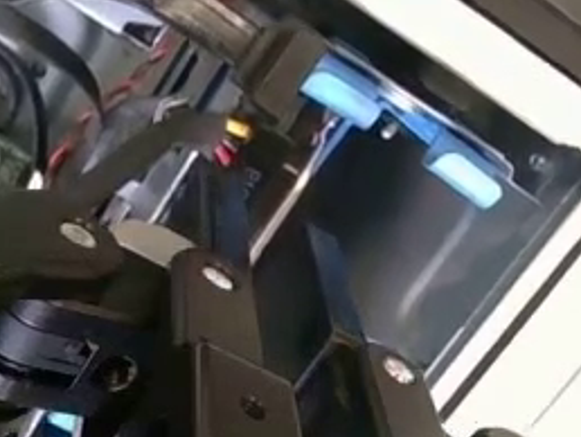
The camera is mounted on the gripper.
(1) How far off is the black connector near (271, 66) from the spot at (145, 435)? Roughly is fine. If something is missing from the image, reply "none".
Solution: 0.07 meters
